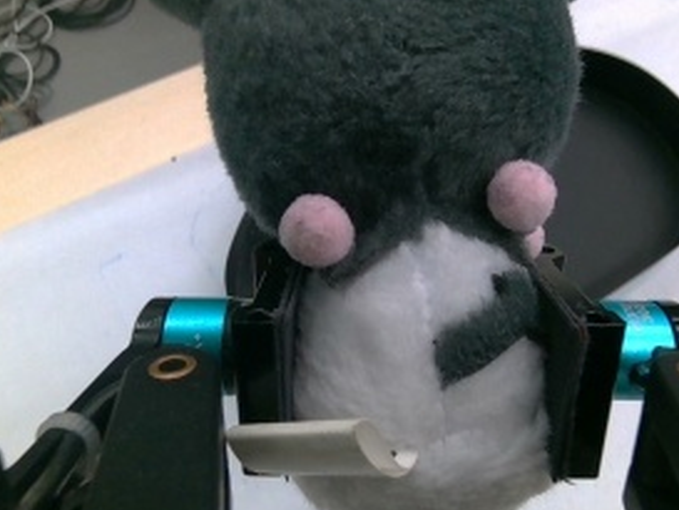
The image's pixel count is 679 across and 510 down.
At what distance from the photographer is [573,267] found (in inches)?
12.07

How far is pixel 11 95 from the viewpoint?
118.2 centimetres

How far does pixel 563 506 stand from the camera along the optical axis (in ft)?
0.831

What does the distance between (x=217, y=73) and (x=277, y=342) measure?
37 millimetres

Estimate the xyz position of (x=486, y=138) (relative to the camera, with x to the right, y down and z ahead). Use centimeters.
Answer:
(1.6, -1.3, 6.0)

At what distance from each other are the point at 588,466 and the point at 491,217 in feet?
0.133

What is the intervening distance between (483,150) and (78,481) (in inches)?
2.36

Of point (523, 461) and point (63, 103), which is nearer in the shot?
point (523, 461)

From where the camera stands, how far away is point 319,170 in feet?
0.203

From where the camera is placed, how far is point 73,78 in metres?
1.210

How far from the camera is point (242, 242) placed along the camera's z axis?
278mm

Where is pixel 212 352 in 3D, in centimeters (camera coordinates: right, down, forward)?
(-1.9, 1.5, 8.4)

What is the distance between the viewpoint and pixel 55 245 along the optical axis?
307mm

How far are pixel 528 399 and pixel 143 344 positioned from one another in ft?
0.194

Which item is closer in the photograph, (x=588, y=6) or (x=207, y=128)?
(x=207, y=128)

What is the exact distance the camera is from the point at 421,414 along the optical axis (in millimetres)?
72
